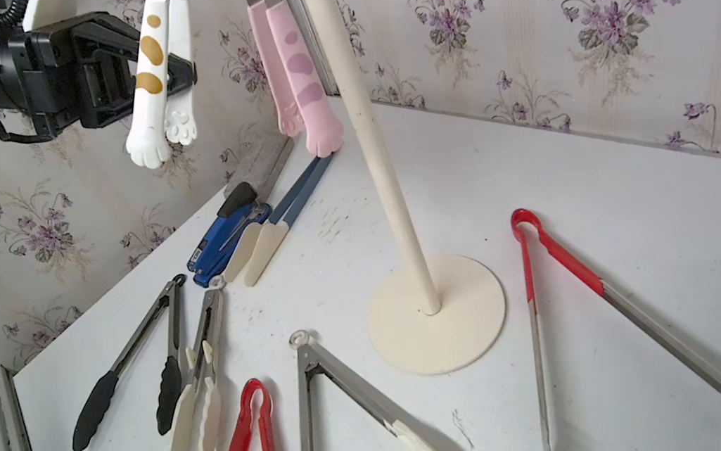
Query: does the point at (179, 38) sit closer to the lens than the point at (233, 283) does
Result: yes
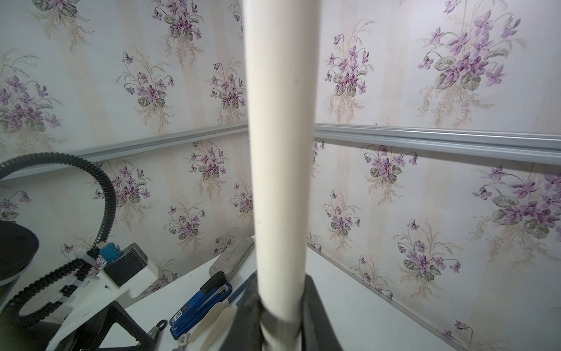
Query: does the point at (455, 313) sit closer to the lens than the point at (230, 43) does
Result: yes
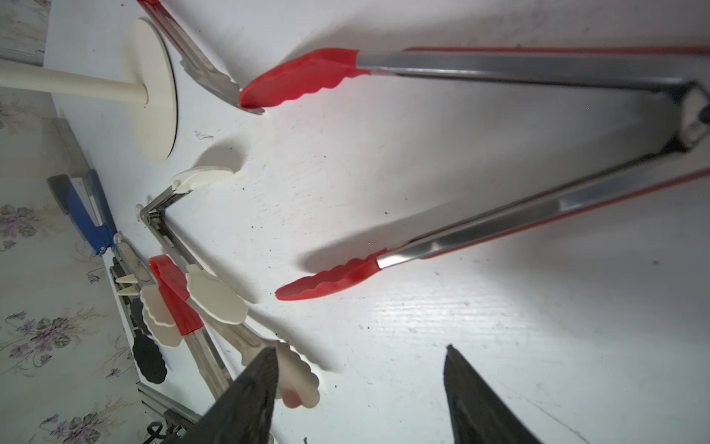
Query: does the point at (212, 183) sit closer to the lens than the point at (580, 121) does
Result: no
